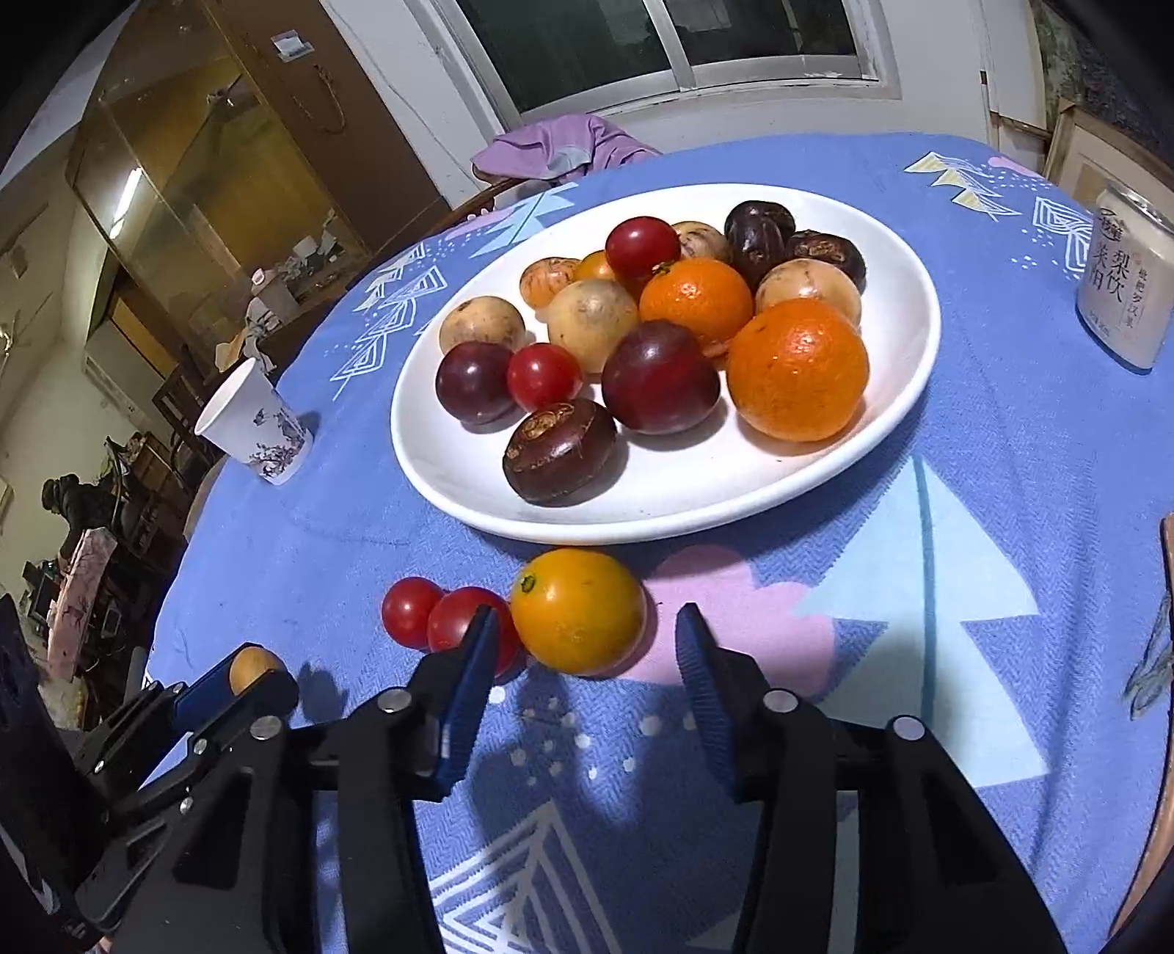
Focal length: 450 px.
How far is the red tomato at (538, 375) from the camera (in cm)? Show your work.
True span ≈ 3.0 cm
Endpoints: (507, 385), (578, 363)
Apparent span = √((578 - 507)² + (385 - 363)²) = 74 px
Depth = focal length · true span / apparent span = 450 · 3.0 / 74 = 18.2 cm
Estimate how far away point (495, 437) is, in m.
0.20
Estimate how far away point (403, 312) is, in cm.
37.5
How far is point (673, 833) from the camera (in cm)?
9.9
